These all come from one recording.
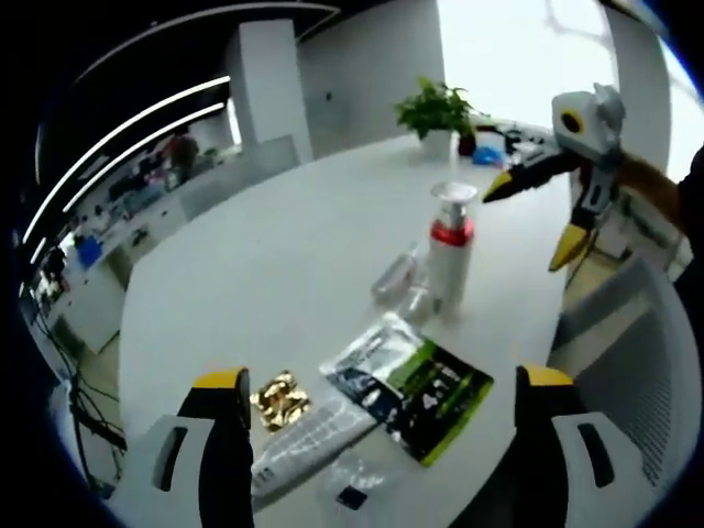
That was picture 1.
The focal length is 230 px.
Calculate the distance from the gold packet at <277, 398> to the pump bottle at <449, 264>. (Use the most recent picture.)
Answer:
23.8 cm
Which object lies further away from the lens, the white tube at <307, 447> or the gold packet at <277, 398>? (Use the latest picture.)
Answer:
The gold packet
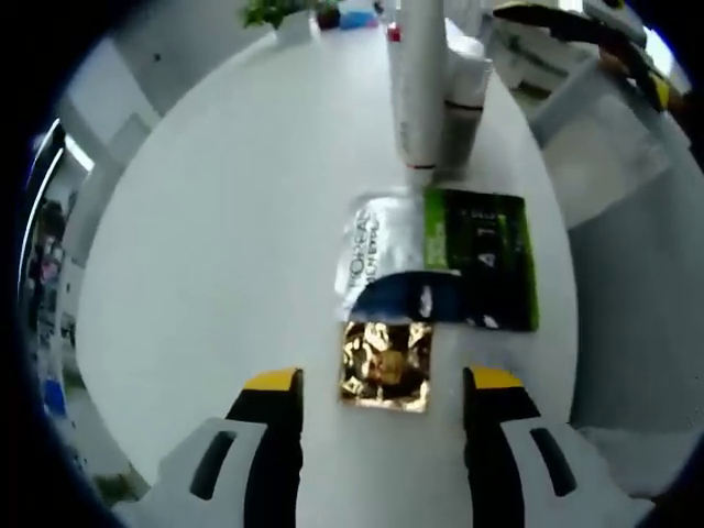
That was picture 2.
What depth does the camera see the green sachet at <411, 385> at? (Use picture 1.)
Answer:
22.0 cm
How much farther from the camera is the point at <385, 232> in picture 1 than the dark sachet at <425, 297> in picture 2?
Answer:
29.6 cm
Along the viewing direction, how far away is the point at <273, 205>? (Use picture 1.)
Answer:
67.3 cm
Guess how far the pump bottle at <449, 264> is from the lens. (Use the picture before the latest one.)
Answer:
21.7 cm
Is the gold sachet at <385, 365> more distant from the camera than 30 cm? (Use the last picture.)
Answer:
No
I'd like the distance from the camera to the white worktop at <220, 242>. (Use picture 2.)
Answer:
20.5 cm
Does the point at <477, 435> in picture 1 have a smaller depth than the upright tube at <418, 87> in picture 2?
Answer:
No
